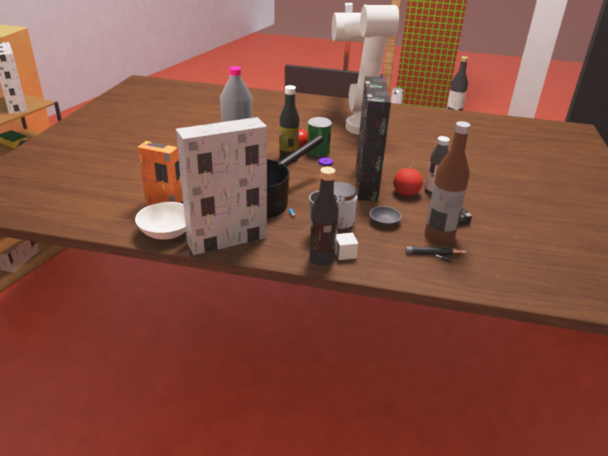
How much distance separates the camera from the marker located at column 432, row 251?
Roughly 1.28 m.
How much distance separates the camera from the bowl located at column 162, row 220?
Roughly 1.36 m.
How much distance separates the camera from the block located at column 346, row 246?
Roughly 1.24 m.
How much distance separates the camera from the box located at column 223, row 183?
Roughly 1.19 m.
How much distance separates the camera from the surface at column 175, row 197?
Roughly 1.38 m.
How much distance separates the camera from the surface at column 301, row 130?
Roughly 1.74 m.
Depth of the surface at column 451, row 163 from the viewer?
I'd say 1.22 m.
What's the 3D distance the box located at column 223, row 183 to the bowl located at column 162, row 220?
They're about 0.26 m apart.
